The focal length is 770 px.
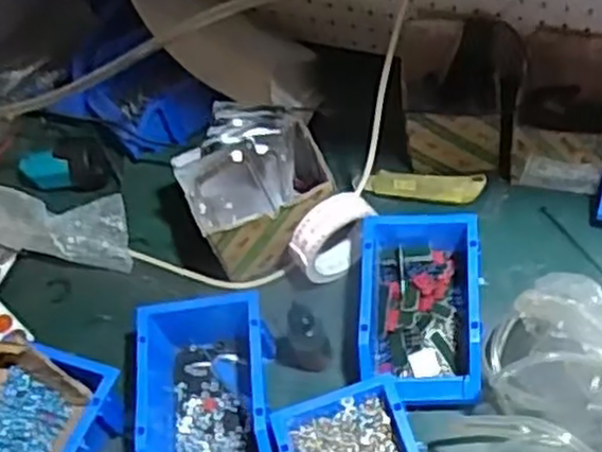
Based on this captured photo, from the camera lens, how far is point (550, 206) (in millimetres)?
819

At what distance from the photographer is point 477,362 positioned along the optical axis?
0.688 meters

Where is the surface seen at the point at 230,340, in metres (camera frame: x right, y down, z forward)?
(-0.067, 0.122, 0.832)

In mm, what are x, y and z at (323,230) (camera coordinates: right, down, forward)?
(28, 6, 772)

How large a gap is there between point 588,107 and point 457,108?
0.155 meters

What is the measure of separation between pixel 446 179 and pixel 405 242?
0.118 meters

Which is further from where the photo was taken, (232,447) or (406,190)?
(406,190)

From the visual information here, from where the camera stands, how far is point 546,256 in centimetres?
79.6

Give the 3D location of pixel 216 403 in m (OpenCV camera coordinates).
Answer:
(-0.077, 0.176, 0.774)

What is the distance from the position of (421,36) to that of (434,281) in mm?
293

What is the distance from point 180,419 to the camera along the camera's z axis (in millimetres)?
769

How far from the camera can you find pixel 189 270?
0.901 m

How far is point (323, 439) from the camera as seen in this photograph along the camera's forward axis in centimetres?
68.4

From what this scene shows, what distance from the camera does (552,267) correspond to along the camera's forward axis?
790mm

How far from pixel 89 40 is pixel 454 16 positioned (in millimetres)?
412

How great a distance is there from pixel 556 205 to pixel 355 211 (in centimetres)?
22.8

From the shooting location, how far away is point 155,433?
2.369ft

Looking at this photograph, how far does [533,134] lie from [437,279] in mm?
180

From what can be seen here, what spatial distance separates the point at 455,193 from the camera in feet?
2.758
